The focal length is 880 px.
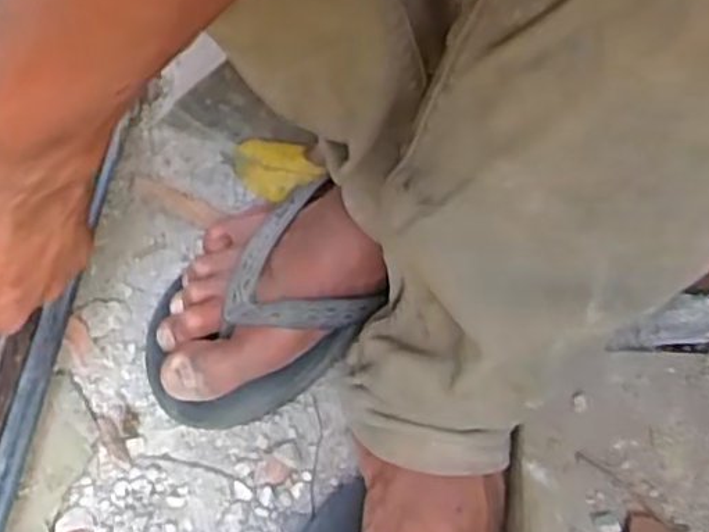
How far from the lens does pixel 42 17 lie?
0.26 metres

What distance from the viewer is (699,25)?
0.717 ft

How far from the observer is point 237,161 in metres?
0.61

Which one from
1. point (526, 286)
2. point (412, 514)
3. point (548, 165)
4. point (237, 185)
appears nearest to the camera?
point (548, 165)

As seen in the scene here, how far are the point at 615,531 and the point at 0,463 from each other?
1.007ft

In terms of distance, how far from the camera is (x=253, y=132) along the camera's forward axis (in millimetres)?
612

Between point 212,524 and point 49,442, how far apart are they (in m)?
0.10

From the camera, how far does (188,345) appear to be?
510mm

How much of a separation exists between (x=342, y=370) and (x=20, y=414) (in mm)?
182

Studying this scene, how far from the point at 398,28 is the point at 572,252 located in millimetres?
109

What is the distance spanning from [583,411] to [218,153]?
1.043 ft

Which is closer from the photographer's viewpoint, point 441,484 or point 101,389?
point 441,484

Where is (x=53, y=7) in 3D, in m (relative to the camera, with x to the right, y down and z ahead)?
(-0.087, -0.075, 0.251)

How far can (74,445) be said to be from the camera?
0.50 meters

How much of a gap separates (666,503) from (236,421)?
23.8 centimetres

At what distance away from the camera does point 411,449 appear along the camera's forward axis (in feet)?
1.33

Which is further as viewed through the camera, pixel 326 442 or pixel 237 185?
pixel 237 185

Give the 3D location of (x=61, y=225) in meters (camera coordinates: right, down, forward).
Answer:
(-0.126, -0.017, 0.376)

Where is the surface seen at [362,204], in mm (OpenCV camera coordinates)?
(4, -34, 487)

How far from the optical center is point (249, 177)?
23.85 inches

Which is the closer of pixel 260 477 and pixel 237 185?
pixel 260 477

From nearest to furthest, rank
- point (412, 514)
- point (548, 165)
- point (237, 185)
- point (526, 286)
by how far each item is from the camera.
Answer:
point (548, 165) < point (526, 286) < point (412, 514) < point (237, 185)

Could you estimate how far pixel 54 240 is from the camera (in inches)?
14.91
